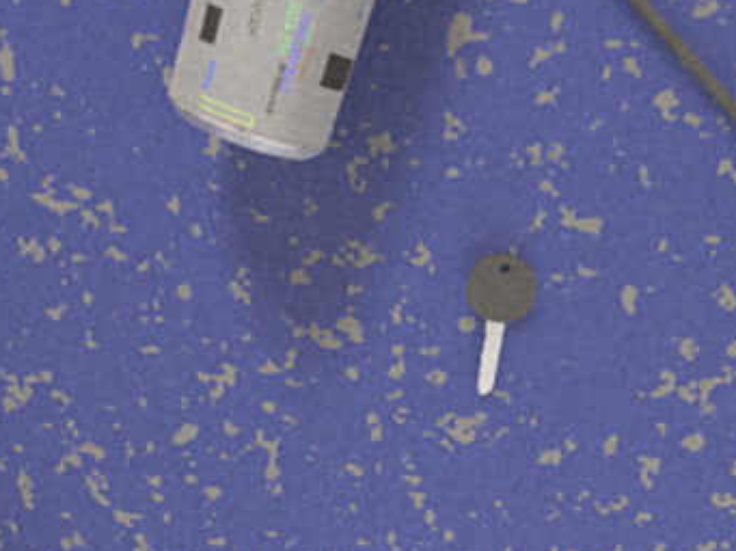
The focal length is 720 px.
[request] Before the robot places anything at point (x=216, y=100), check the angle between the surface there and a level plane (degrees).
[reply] About 7°.
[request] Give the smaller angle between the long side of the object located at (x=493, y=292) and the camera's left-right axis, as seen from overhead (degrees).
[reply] About 81°.
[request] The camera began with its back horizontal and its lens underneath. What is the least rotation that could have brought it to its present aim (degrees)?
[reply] About 18°.
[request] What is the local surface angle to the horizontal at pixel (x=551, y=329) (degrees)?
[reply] About 0°.
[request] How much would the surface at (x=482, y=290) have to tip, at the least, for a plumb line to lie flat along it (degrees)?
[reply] About 90°.
